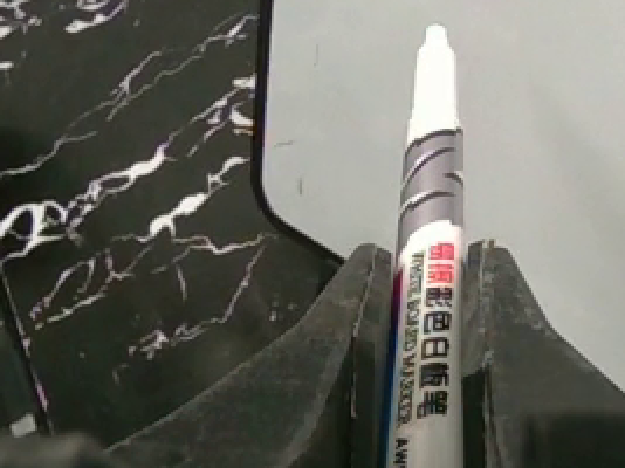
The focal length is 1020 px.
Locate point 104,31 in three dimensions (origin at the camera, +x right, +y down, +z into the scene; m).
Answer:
(-0.105, -0.106, 0.542)

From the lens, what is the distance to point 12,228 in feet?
1.650

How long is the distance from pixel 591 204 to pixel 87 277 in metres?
0.253

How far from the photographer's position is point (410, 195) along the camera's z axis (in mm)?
154

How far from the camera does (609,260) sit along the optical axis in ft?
1.012

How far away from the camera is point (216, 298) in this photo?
449 millimetres

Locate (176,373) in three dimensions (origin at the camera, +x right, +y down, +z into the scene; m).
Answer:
(-0.053, 0.056, 0.440)

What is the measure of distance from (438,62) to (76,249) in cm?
33.3

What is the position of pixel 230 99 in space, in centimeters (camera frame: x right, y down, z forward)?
(-3.7, -6.5, 49.4)

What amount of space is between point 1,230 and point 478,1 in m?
0.289

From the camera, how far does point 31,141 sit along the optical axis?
0.524 meters

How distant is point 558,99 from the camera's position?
0.971ft

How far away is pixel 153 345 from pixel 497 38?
0.714 feet

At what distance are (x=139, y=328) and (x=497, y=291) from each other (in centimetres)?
34.6

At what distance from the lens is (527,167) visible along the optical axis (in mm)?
316

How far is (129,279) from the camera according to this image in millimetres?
468

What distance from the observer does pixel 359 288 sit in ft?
0.416
